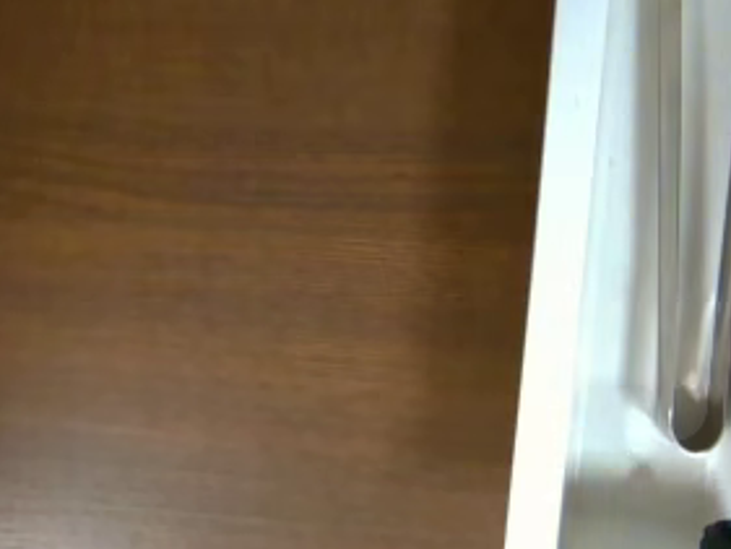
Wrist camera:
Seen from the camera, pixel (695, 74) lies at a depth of 34cm.
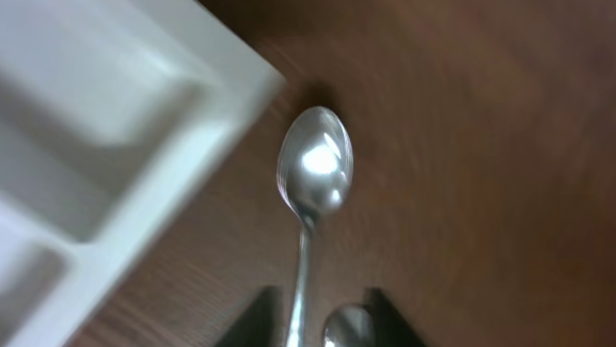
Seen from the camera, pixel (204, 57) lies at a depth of 15cm.
